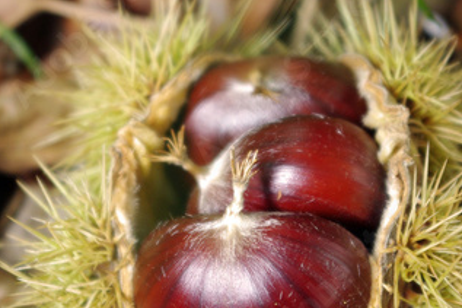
| the chestnut at column 251, row 298 depth estimate (cm) | 14 |
| camera-to-spiny husk at column 413, row 247 distance (cm) | 15 |
| estimated 3D distance, the surface at column 166, row 174 to the surface at column 251, row 304 (cm) | 4 |
| camera-to-surface at column 251, row 304 distance (cm) | 14 |
| depth at the surface at column 166, row 174 (cm) | 17 |
| the surface at column 392, row 232 observed depth (cm) | 15 |
